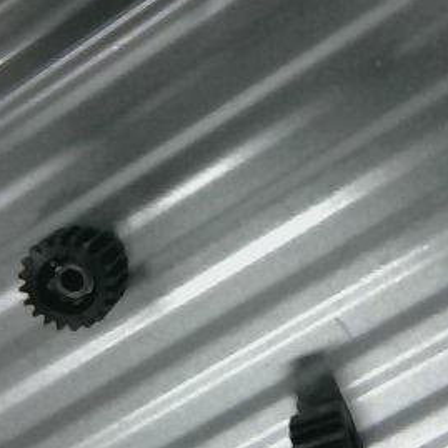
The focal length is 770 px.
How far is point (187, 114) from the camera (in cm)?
16.6
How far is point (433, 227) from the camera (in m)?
0.166
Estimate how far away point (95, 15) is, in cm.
16.4
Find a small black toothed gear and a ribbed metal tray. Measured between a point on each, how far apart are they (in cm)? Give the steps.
Small black toothed gear: at (74, 272), depth ~ 16.5 cm
Ribbed metal tray: at (427, 97), depth ~ 16.1 cm
Difference across the image ~ 8.3 cm
Depth difference = 16.5 - 16.1 = 0.4 cm
Total distance = sqrt(difference across the image**2 + depth difference**2) = sqrt(8.3**2 + 0.4**2) = 8.3 cm
